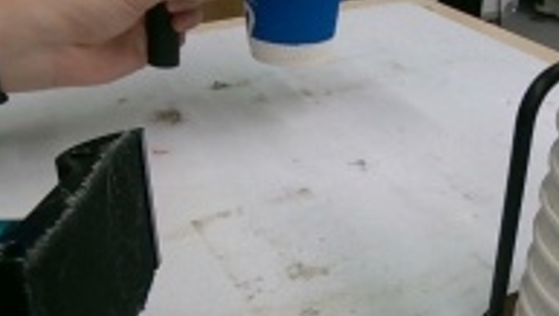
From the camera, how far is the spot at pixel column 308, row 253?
0.332 metres
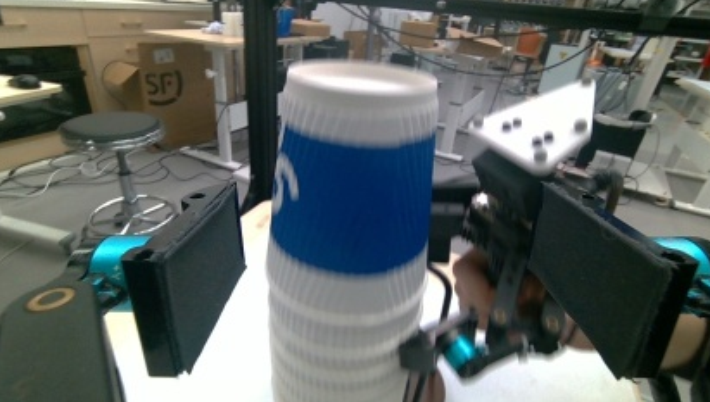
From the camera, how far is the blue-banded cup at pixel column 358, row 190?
0.142 metres
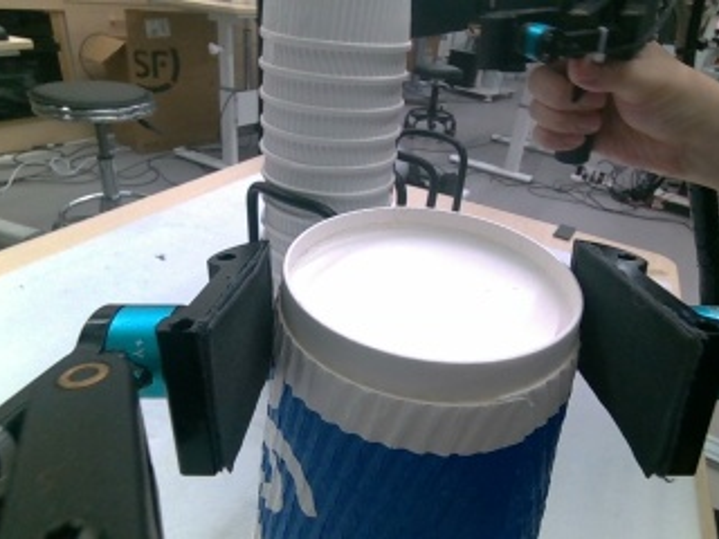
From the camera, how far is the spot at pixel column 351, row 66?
0.234 metres
